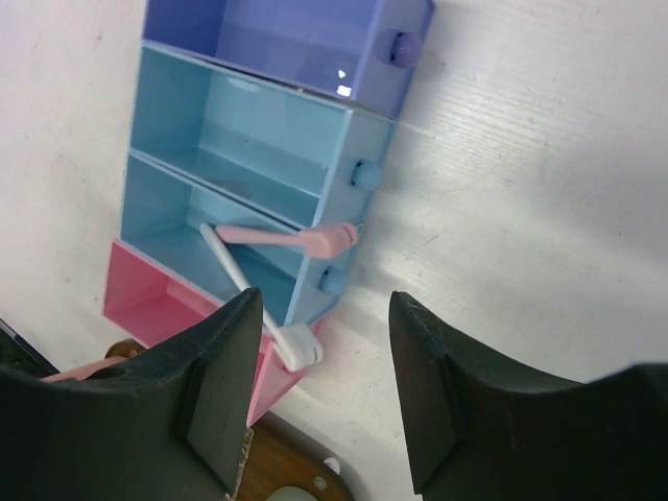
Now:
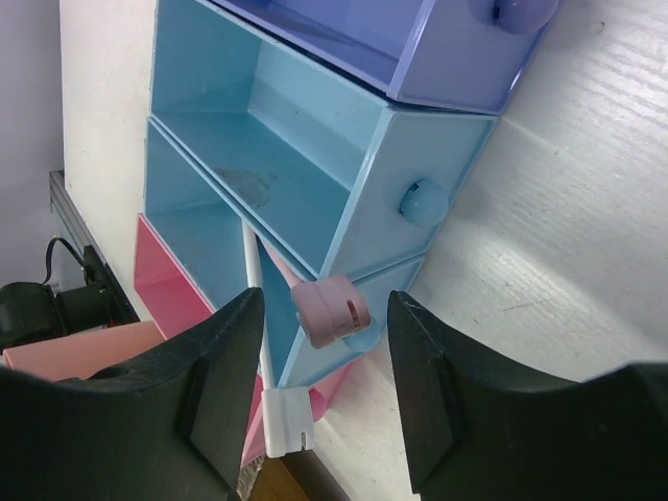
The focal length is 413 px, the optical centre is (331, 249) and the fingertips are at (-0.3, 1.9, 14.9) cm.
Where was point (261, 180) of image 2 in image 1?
[240, 183]
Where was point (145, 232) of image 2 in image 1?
[122, 255]
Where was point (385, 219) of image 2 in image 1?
[345, 189]
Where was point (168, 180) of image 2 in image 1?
[144, 205]
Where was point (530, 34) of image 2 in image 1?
[408, 70]
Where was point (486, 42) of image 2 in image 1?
[387, 75]
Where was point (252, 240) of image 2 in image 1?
[222, 247]
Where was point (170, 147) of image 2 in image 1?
[155, 171]
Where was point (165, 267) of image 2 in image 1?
[141, 288]
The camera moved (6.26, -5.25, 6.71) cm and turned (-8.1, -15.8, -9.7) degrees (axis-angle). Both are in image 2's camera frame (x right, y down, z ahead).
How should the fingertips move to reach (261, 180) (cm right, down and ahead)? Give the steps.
In image 1: (240, 183)
Lens distortion: small
Without the rotation = (240, 183) rotated by (8.1, 15.8, 9.7) degrees = (371, 118)
Shift in x = 371 - 261 = 110 px
Pixels from centre = 371 - 331 = 40 px
Depth = (focal length * move right - pixels from centre * move ahead) / shift = (413 * 6.26 - 40 * 6.71) / 110 = (2585.38 - 268.4) / 110 = 2316.98 / 110 = 21.1 cm
Right of the camera = (x - centre x) * depth / focal length = (261 - 331) * 21.1 / 413 = -3.6 cm
Down from the camera = (y - centre y) * depth / focal length = (180 - 249) * 21.1 / 413 = -3.5 cm
Offset = (right, down, depth) - fingertips = (-3.6, -3.5, 21.1) - (-0.3, 1.9, 14.9) = (-3.3, -5.4, 6.2) cm
Between the fingers? no
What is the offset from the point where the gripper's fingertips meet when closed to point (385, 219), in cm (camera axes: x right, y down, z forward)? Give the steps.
In image 1: (345, 189)
Lens distortion: small
Without the rotation = (345, 189) rotated by (8.1, 15.8, 9.7) degrees = (481, 136)
Shift in x = 481 - 385 = 96 px
Pixels from centre = 481 - 331 = 150 px
Depth = (focal length * move right - pixels from centre * move ahead) / shift = (413 * 6.26 - 150 * 6.71) / 96 = (2585.38 - 1006.5) / 96 = 1578.88 / 96 = 16.4 cm
Right of the camera = (x - centre x) * depth / focal length = (385 - 331) * 16.4 / 413 = 2.1 cm
Down from the camera = (y - centre y) * depth / focal length = (219 - 249) * 16.4 / 413 = -1.2 cm
Offset = (right, down, depth) - fingertips = (2.1, -1.2, 16.4) - (-0.3, 1.9, 14.9) = (2.4, -3.1, 1.5) cm
Between the fingers? no
